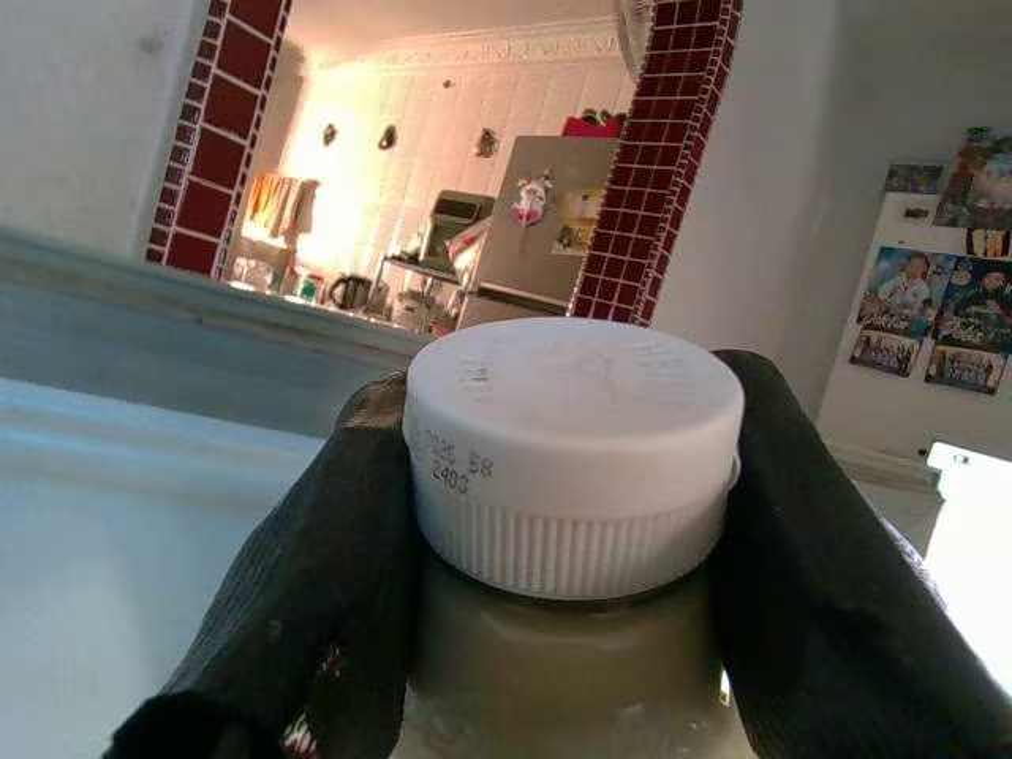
Q1. Hey, how wide's the white ribbed cap? Round it. Tell me briefly.
A1. The real width of the white ribbed cap is roughly 3 cm.

